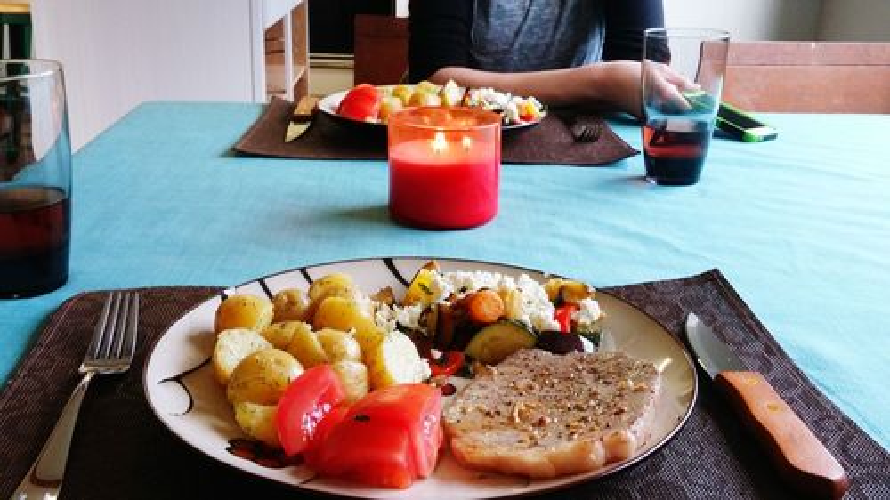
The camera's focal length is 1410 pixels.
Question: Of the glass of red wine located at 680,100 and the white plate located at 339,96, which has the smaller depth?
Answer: glass of red wine

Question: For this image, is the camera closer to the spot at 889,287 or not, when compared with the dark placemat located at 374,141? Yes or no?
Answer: Yes.

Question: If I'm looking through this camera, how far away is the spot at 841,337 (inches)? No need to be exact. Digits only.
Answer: 39

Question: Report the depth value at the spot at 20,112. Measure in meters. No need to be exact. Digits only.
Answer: 0.99

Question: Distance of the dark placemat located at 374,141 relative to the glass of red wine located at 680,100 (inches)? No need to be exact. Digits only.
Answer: 12

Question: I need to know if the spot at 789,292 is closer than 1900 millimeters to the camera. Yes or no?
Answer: Yes.

